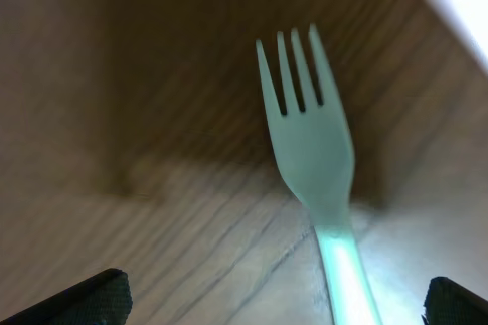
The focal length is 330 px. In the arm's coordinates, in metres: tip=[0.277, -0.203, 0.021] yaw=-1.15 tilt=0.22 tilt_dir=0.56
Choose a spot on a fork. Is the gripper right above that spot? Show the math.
Fork: pixel (310, 132)
Spot straight below the gripper: (277, 254)
Offset right in the picture ≈ 0.011 m
Offset up in the picture ≈ 0.047 m
Picture right, in the arm's axes = (cos(yaw), sin(yaw)) = (cos(-1.15), sin(-1.15)) = (0.408, -0.913)
Picture up, in the arm's axes = (-sin(yaw), cos(yaw)) = (0.913, 0.408)
Move = offset right * picture right + offset up * picture up = 0.011 * (0.408, -0.913) + 0.047 * (0.913, 0.408) = (0.047, 0.009) m
Target = tip + move = (0.277, -0.203) + (0.047, 0.009) = (0.324, -0.194) m
Distance to move = sqrt(0.047^2 + 0.009^2) = 0.048 m
Lined up (within 0.02 m)? 0.048 >= 0.02, so no
